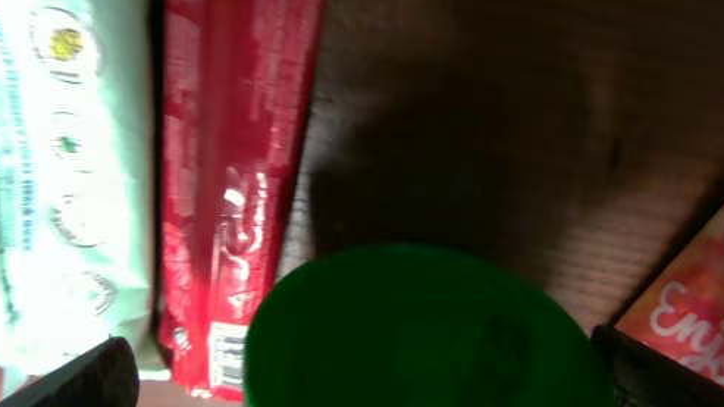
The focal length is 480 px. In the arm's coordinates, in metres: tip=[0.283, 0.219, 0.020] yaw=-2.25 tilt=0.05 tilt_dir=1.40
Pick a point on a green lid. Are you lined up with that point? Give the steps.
Green lid: at (422, 362)
Spot straight below the gripper: (357, 278)
Error right in the picture: about 0.013 m
Error up in the picture: about 0.012 m (as if seen from straight overhead; perspective puts the point's pixel below the landing spot)
Picture right, in the arm's axes = (cos(yaw), sin(yaw)) = (cos(-2.25), sin(-2.25)) = (-0.628, -0.778)
Picture up, in the arm's axes = (-sin(yaw), cos(yaw)) = (0.778, -0.628)
Move = error right * picture right + error up * picture up = 0.013 * (-0.628, -0.778) + 0.012 * (0.778, -0.628) = (0.001, -0.018) m
Goal = tip + move = (0.283, 0.219) + (0.001, -0.018) = (0.284, 0.201) m
Length of the move = sqrt(0.001^2 + (-0.018)^2) = 0.018 m
Lined up (within 0.02 m)? 0.018 < 0.02, so yes
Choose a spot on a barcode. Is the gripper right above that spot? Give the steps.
Barcode: at (226, 334)
Spot straight below the gripper: (357, 278)
Error right in the picture: about -0.032 m
Error up in the picture: about -0.011 m
Picture right, in the arm's axes = (cos(yaw), sin(yaw)) = (cos(-2.25), sin(-2.25)) = (-0.628, -0.778)
Picture up, in the arm's axes = (-sin(yaw), cos(yaw)) = (0.778, -0.628)
Move = error right * picture right + error up * picture up = -0.032 * (-0.628, -0.778) + (-0.011) * (0.778, -0.628) = (0.012, 0.032) m
Goal = tip + move = (0.283, 0.219) + (0.012, 0.032) = (0.295, 0.251) m
Length of the move = sqrt(0.012^2 + 0.032^2) = 0.034 m
Lined up (within 0.02 m)? 0.034 >= 0.02, so no
